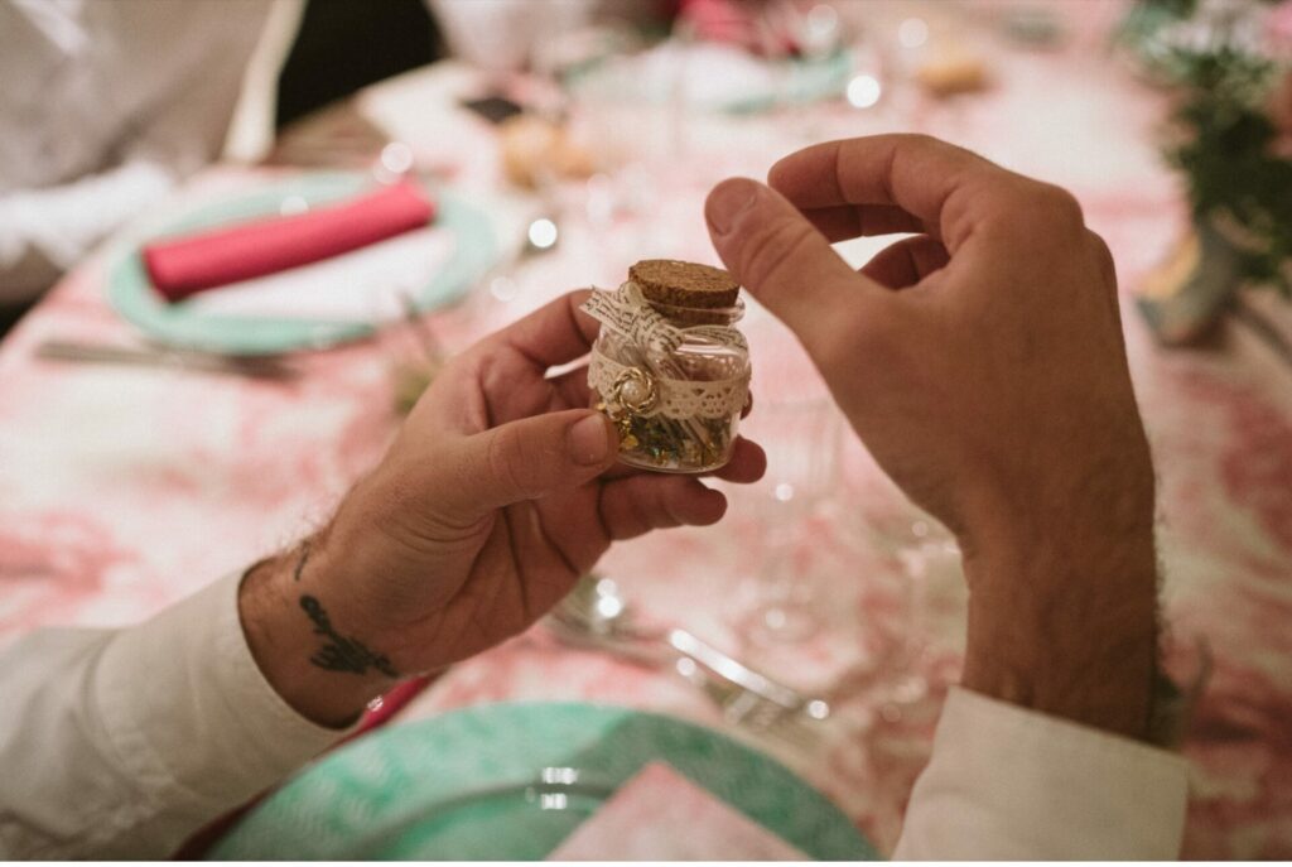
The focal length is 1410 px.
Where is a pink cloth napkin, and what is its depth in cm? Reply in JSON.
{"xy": [283, 240], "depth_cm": 105.2}
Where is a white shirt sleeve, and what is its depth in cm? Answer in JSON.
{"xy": [1040, 790], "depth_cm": 57.2}
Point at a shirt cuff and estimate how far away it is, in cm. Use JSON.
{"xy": [201, 708], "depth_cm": 70.2}
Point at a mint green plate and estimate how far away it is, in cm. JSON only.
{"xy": [278, 328], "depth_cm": 101.0}
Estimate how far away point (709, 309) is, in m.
0.59
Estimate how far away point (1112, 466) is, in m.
0.57
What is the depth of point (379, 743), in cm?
71.5
